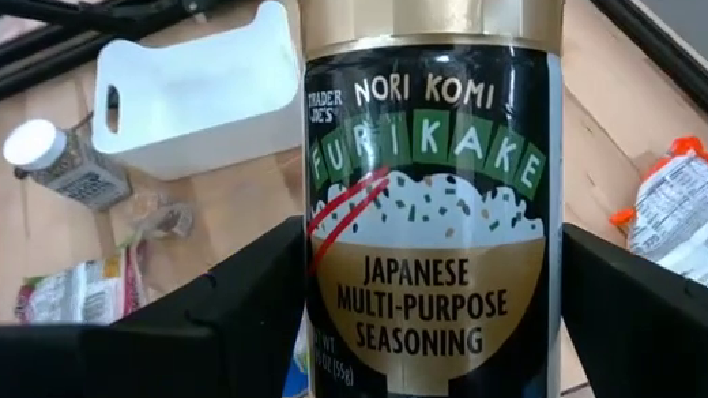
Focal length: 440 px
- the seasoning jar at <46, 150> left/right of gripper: Left.
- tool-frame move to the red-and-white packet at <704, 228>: 0.239 m right / 0.114 m down / 0.214 m forward.
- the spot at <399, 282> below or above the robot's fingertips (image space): Below.
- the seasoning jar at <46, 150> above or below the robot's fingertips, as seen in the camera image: Above.
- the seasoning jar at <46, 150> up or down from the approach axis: Down.
